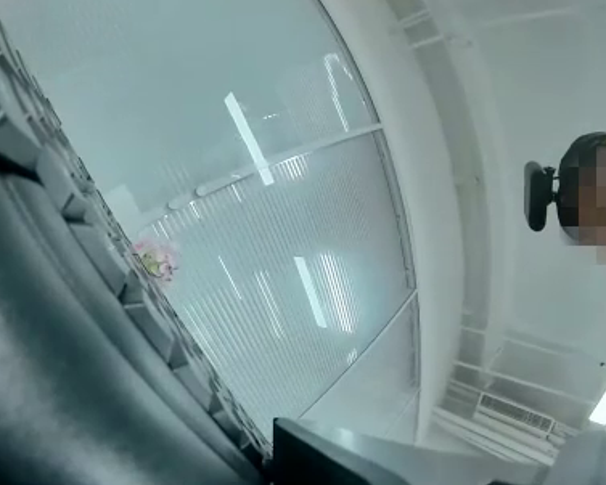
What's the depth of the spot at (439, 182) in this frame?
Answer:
It's about 1.9 m away.
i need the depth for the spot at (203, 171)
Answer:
It's 0.7 m away.
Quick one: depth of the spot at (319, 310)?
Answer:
About 1.0 m from the camera.
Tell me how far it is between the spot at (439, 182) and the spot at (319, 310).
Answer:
Around 1.5 m.
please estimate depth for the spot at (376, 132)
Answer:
The spot at (376, 132) sits about 1.4 m away.
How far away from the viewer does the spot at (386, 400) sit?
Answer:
Close to 1.5 m.
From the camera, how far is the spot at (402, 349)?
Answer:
It's roughly 1.6 m from the lens.
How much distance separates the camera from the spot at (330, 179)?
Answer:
About 1.1 m from the camera.
